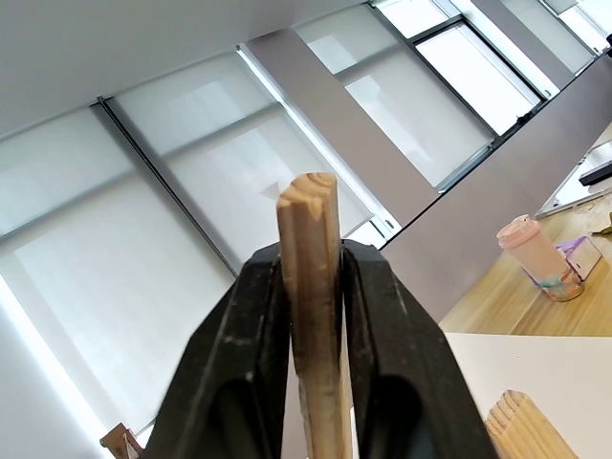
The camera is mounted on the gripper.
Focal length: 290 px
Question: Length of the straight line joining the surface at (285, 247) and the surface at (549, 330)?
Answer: It comes to 0.721 metres.

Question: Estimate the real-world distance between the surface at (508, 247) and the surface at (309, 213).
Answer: They're about 0.732 metres apart.

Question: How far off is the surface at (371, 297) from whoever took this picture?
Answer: Looks like 0.066 metres.

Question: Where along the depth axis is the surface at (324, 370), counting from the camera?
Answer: The depth is 0.086 metres.

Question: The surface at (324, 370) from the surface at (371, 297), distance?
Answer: Close to 0.034 metres.

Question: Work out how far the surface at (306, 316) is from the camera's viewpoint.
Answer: Somewhere near 0.079 metres.

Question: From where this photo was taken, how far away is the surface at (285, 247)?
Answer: Close to 0.073 metres.

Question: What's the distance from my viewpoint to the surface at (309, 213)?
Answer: Roughly 0.069 metres from the viewpoint.

